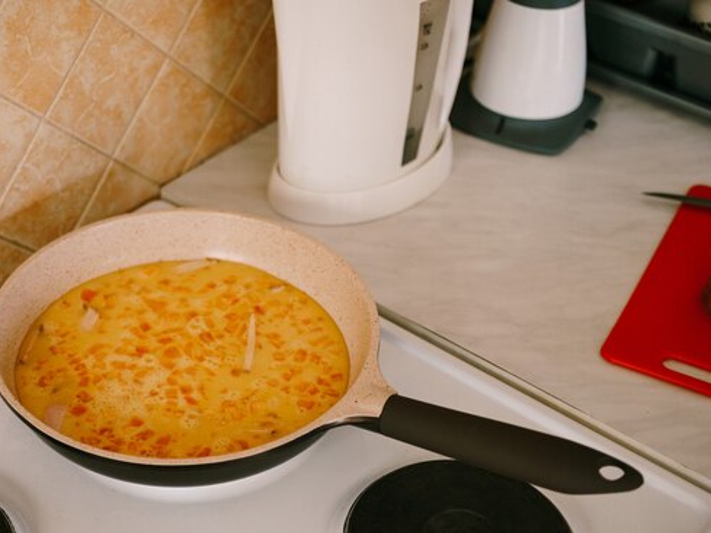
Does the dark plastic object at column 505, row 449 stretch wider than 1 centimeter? yes
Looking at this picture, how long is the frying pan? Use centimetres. 45.0 centimeters
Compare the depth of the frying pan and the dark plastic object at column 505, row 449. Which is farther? the frying pan
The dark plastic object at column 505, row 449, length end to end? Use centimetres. 15.8 centimeters
